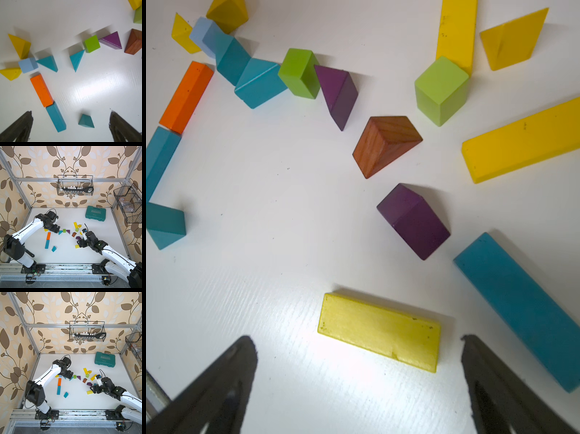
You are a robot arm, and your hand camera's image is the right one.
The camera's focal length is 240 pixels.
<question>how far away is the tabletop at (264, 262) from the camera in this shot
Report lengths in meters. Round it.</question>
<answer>0.23 m.</answer>
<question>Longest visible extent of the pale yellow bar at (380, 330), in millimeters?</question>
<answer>89 mm.</answer>
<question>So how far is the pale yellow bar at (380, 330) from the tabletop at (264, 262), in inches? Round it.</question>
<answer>5 in.</answer>
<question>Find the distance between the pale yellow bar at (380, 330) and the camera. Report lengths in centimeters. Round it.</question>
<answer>18 cm.</answer>
